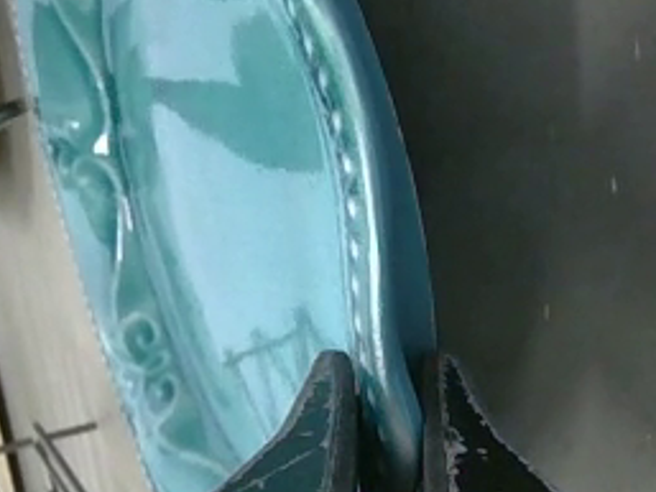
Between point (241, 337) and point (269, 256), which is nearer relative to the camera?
point (269, 256)

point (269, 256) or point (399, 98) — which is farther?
point (269, 256)

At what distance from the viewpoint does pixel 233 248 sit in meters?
0.221

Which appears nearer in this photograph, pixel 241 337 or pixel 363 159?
pixel 363 159

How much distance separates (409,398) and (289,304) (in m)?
0.086

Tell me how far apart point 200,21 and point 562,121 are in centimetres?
9.6

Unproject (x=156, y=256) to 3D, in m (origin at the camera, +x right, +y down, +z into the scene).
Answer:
(-0.042, 0.002, 0.258)

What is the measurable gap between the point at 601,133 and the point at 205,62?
10.3 cm

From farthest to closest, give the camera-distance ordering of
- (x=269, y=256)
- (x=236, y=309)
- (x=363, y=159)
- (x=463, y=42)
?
(x=236, y=309), (x=269, y=256), (x=463, y=42), (x=363, y=159)

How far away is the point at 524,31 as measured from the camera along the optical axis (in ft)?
0.434

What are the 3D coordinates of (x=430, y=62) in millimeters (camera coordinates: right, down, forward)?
(16, -28, 153)

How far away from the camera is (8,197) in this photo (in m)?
0.435

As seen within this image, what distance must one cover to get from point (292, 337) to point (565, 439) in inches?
2.70

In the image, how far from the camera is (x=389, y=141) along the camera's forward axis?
12.5 cm

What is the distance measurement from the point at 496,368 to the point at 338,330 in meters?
0.034

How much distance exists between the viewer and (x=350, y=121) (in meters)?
0.124

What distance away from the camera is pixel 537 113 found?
135mm

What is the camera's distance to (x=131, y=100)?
0.246 metres

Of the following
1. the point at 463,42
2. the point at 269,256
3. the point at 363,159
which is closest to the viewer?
the point at 363,159

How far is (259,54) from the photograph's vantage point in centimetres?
18.6

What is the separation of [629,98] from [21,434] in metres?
0.561

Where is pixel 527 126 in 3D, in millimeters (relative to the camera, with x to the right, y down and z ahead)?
(28, -17, 138)

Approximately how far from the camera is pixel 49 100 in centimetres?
26.0
